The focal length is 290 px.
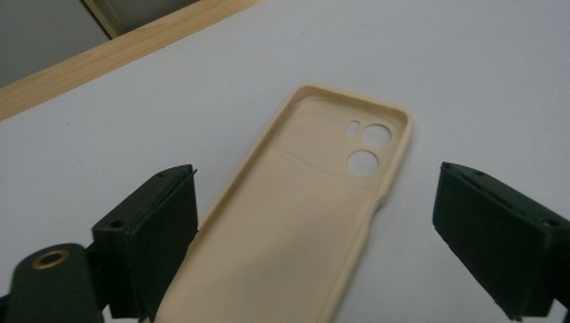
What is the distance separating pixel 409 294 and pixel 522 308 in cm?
7.0

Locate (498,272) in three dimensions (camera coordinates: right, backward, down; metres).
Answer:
(0.053, -0.072, 0.028)

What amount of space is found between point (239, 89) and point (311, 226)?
0.397 feet

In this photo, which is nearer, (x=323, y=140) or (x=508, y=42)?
(x=323, y=140)

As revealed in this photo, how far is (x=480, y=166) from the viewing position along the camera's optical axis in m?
0.159

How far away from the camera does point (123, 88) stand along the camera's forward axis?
24.3 cm

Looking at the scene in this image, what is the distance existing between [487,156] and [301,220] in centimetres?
10.9

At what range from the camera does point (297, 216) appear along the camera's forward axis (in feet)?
0.523

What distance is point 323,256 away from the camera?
14.6 centimetres

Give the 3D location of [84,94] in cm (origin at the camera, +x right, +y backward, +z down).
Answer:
(-17.1, -24.6, -5.7)

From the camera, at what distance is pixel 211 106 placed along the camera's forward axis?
0.216m

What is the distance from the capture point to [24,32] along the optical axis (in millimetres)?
1005

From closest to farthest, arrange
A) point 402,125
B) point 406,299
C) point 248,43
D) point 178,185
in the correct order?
point 178,185
point 406,299
point 402,125
point 248,43

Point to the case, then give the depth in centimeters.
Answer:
(303, 222), 15.7 centimeters

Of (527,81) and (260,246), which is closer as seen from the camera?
(260,246)

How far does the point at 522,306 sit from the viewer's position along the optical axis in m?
0.066

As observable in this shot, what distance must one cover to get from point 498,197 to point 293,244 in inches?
3.90

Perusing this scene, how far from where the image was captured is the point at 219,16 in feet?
1.054
